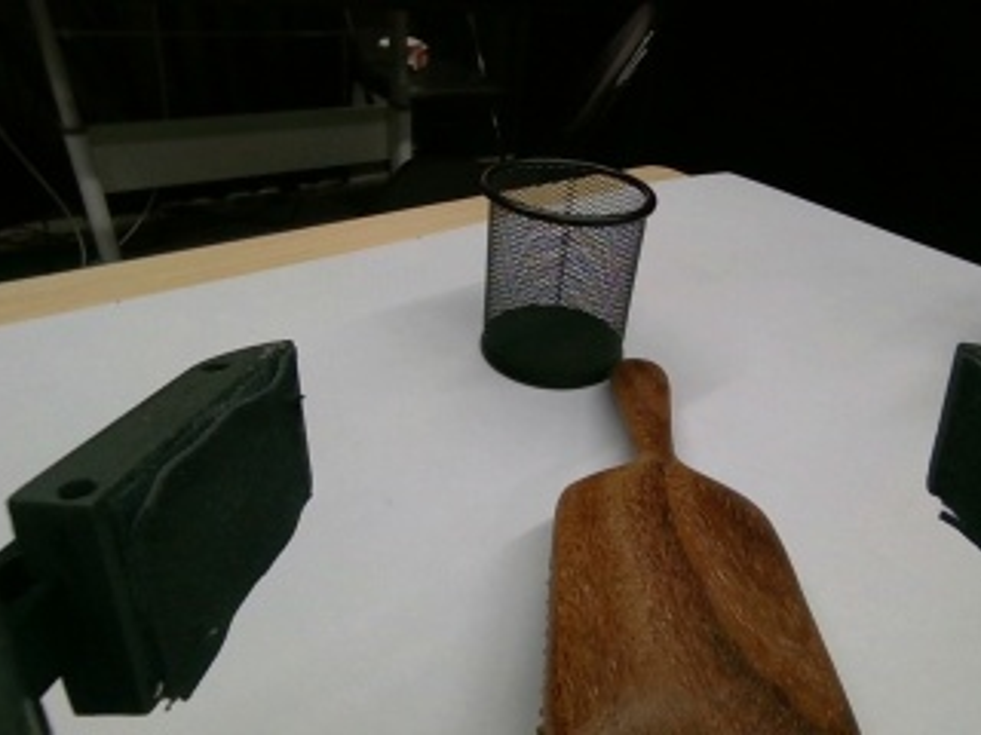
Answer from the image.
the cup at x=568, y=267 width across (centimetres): 7.6
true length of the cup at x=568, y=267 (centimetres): 12.9
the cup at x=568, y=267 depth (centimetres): 32.2
